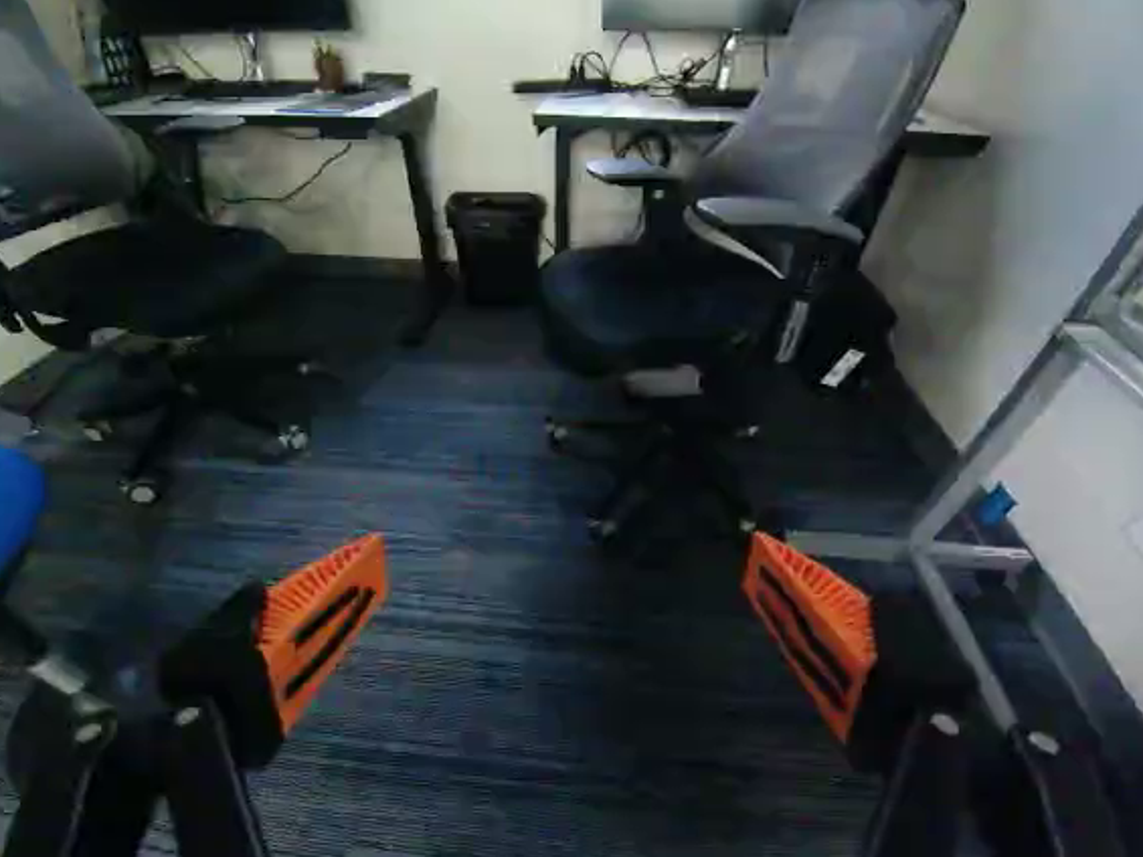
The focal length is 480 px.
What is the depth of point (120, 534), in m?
1.156
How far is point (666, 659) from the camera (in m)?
0.967
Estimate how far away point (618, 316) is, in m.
0.933
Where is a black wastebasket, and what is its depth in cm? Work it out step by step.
Position in the image: (500, 251)
Edge pixels: (495, 193), (495, 306)
Size in the image = 306 − 193 = 113 px
True size ≈ 43.0 cm
Depth = focal length × true size / size in the image = 480 × 43.0 / 113 = 182.7 cm
